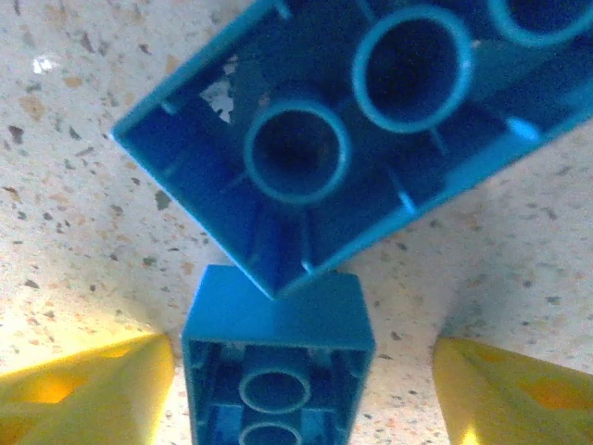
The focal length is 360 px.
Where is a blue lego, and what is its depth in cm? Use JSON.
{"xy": [287, 342], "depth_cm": 5.7}
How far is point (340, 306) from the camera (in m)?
0.065
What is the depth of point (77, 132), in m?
0.065
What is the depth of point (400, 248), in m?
0.077
